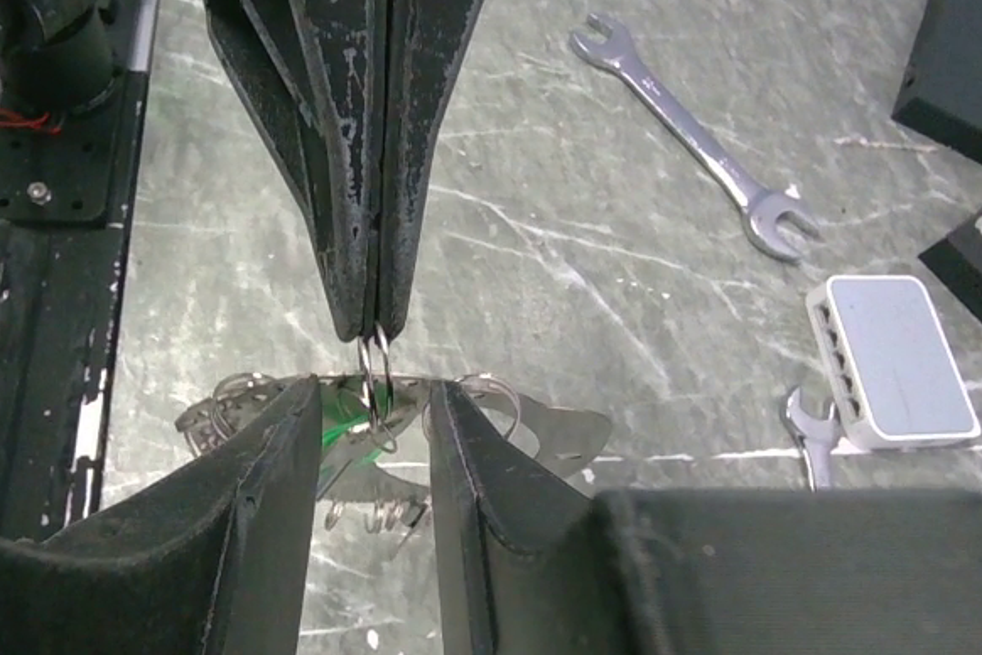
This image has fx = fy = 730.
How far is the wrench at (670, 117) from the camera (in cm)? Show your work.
Actual span ≈ 19.2 cm
Edges: (583, 32), (778, 223)
Span in pixels = sqrt((778 - 583)^2 + (223 - 32)^2) = 273 px
Depth = focal length * actual span / span in pixels = 730 * 19.2 / 273 = 51.3 cm
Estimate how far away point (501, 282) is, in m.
0.442
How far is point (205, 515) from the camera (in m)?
0.080
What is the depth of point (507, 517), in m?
0.078
